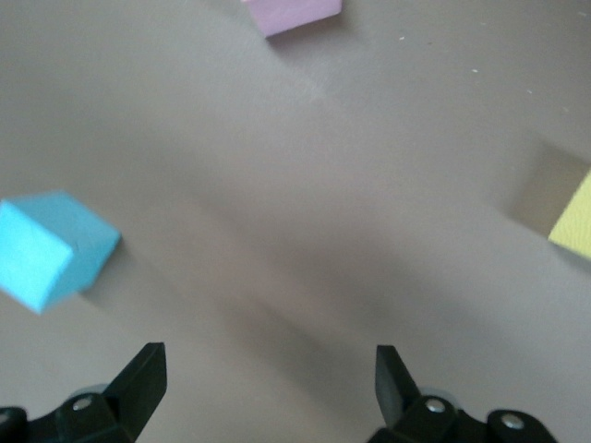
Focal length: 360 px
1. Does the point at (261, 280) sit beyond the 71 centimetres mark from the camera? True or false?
False.
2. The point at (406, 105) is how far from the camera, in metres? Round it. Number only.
0.26
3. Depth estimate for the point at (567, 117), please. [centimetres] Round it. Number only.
25
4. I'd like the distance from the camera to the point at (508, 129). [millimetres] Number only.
259
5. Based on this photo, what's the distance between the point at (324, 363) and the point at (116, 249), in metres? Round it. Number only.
0.21
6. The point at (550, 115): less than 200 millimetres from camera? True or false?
False.
